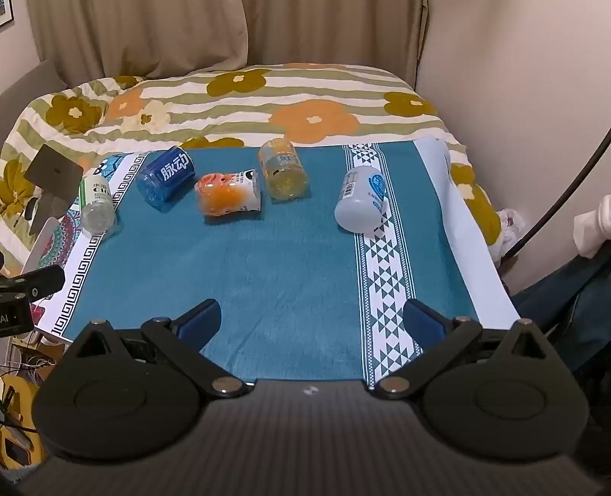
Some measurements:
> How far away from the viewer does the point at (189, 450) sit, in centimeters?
Approximately 3.5cm
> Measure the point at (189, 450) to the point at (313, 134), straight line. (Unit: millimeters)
Approximately 867mm
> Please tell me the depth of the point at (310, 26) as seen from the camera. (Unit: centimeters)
Approximately 115.2cm
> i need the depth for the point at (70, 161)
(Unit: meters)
Approximately 0.742m
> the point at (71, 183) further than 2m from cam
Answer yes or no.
No
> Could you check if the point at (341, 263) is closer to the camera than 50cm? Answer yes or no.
Yes
